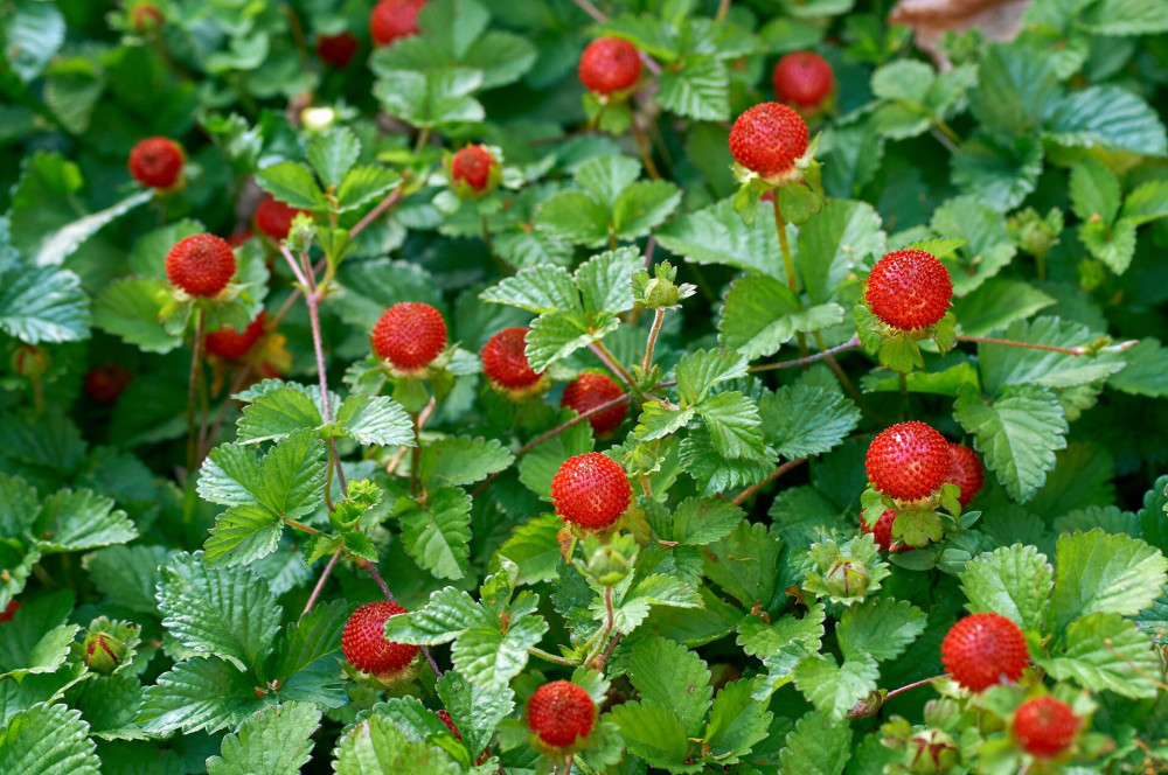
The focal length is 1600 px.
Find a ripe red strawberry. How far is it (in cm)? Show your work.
Position in the image: (909, 290)
Opposite edges: (868, 288), (952, 291)
Apparent size = sqrt((952 - 868)**2 + (291 - 288)**2) = 84 px
Real size ~ 1.2 cm
Distance from the camera = focal length * real size / apparent size = 1600 * 1.2 / 84 = 22.9 cm
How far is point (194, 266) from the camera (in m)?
0.27
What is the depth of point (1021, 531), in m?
0.25
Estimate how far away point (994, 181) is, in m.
0.30
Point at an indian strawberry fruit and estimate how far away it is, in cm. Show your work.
Position in the image: (908, 461)
Opposite edges: (868, 473), (947, 448)
Apparent size = sqrt((947 - 868)**2 + (473 - 448)**2) = 83 px
Real size ~ 1.2 cm
Distance from the camera = focal length * real size / apparent size = 1600 * 1.2 / 83 = 23.1 cm
